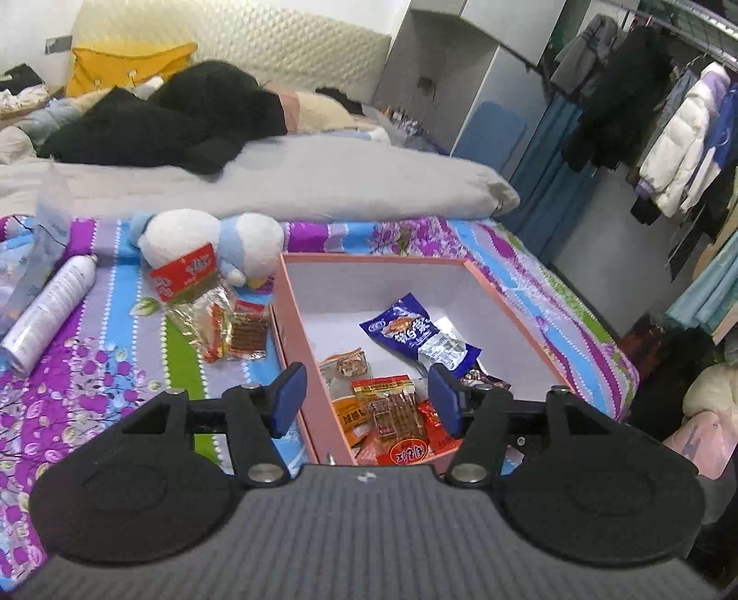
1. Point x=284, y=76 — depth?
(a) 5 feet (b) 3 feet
(a)
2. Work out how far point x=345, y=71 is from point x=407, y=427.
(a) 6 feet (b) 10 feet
(a)
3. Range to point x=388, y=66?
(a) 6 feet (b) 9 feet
(a)
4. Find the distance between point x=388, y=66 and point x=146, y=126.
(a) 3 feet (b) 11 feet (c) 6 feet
(c)
